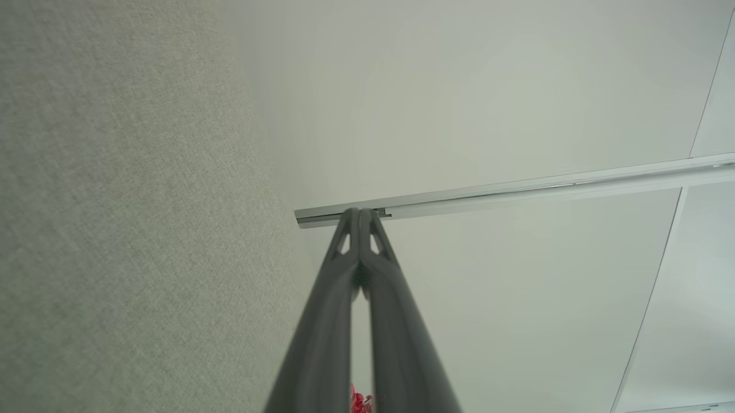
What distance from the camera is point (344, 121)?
2.170 feet

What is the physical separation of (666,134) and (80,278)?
98.4cm

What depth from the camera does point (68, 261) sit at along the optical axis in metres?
0.130

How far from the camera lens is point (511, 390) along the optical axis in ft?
3.427

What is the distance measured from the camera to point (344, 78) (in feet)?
2.034

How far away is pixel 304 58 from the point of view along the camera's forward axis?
60.7cm

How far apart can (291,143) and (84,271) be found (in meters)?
0.582

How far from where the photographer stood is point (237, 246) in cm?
25.8

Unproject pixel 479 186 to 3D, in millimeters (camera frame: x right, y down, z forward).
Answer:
(280, -31, 709)

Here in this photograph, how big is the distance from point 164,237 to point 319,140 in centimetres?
52.7

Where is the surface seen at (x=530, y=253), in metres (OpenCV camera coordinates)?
(0.455, 0.156, 0.784)

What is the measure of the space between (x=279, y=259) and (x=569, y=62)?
0.684 m

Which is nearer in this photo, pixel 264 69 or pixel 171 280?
pixel 171 280

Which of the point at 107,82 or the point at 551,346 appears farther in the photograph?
the point at 551,346

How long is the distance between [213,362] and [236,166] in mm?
172

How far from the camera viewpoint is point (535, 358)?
3.140 ft

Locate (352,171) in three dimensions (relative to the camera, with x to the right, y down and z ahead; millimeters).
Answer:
(-38, -67, 713)

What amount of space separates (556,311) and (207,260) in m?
1.001

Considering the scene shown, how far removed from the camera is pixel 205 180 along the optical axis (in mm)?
230

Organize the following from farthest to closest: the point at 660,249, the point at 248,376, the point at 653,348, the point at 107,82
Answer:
the point at 653,348 → the point at 660,249 → the point at 248,376 → the point at 107,82

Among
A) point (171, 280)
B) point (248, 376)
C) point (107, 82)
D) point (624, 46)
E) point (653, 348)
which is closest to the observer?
point (107, 82)

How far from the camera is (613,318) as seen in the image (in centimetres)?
83.2

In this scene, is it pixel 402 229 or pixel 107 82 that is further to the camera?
pixel 402 229
